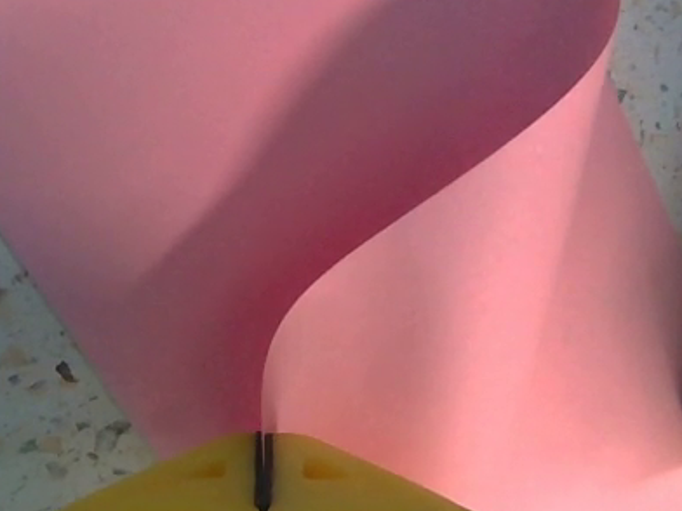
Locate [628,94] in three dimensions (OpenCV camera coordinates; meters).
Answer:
(0.051, -0.029, 0.125)

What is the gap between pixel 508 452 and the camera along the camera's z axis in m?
0.126

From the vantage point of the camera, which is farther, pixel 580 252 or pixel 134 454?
pixel 580 252

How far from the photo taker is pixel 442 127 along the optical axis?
0.113 meters

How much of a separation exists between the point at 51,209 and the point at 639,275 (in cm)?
10.4

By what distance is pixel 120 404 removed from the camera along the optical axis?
0.099m

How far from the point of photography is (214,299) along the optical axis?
0.335 feet

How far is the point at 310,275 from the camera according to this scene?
0.353 feet

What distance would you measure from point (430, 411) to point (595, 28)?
0.071 metres

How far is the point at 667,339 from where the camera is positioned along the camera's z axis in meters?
0.136

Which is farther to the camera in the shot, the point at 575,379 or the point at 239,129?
the point at 575,379

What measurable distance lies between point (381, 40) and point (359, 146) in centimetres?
1.7

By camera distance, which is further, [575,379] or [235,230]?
[575,379]

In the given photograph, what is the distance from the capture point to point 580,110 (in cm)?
12.1

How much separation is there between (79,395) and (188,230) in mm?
29

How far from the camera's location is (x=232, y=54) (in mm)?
98

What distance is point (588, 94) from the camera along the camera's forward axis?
0.399 feet

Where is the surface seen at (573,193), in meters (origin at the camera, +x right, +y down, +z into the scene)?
(0.040, -0.011, 0.123)

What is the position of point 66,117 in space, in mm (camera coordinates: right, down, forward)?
(-38, -19, 90)

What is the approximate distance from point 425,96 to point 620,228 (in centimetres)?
4.5
